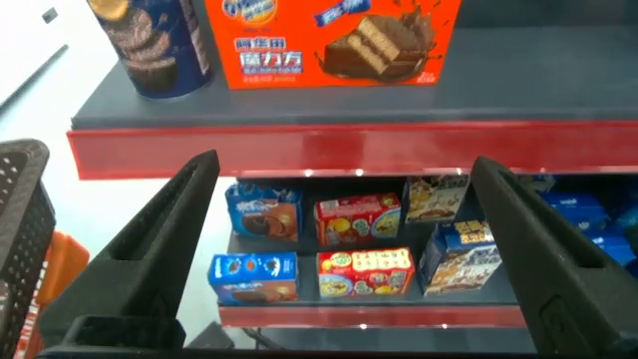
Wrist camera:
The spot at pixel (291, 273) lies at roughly 50cm from the camera.
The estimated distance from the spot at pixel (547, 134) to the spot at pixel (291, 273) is 38cm.
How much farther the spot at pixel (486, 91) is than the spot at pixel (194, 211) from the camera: 15cm.
